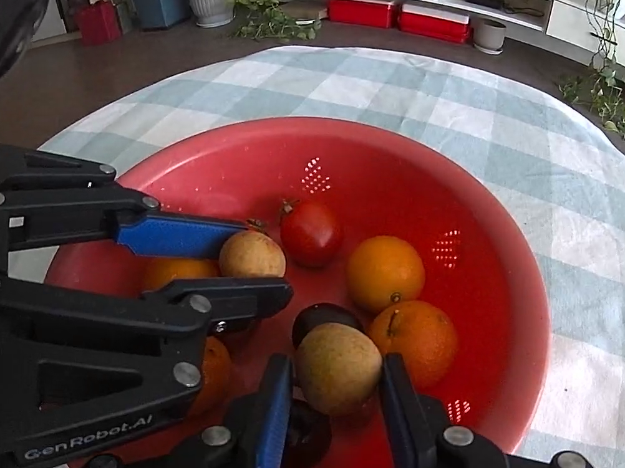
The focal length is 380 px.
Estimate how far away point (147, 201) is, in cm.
13.2
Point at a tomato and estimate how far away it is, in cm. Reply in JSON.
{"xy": [309, 227], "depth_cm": 18.4}
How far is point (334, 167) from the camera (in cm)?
19.7
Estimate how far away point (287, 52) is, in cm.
38.3
